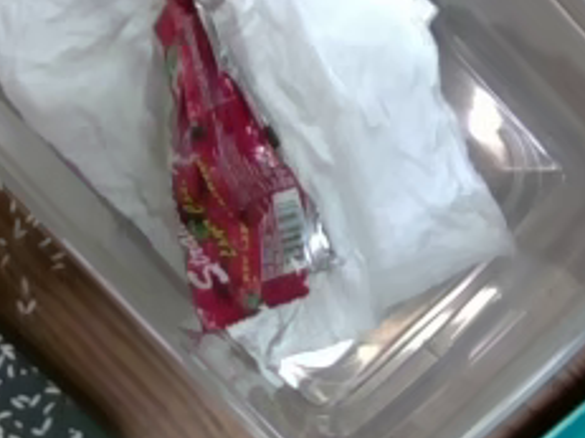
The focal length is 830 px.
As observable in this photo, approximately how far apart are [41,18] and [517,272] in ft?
0.782

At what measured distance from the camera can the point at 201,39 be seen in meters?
0.320

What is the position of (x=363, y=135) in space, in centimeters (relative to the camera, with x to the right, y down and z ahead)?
(2.9, -3.6, 35.4)

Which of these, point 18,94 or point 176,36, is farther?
point 18,94

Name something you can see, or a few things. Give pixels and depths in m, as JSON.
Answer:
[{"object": "red wrapper", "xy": [229, 196], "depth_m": 0.324}, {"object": "crumpled napkin", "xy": [360, 92], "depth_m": 0.351}]

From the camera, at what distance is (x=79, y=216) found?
14.23 inches

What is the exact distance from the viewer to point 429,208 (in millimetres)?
366

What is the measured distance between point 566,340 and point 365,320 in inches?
3.63

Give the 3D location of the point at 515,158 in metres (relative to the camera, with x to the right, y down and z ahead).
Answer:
(0.100, -0.028, 0.381)

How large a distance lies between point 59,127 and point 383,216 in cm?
14.5

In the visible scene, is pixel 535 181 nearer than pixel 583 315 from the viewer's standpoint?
No

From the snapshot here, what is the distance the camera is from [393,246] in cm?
36.4

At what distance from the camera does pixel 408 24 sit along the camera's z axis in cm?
35.4

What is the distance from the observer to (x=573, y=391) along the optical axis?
39.3cm

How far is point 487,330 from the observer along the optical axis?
0.378 metres

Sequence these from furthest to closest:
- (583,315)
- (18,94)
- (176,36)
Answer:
1. (18,94)
2. (176,36)
3. (583,315)

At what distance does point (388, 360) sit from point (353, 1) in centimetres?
15.9

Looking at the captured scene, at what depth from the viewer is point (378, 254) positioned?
1.186ft
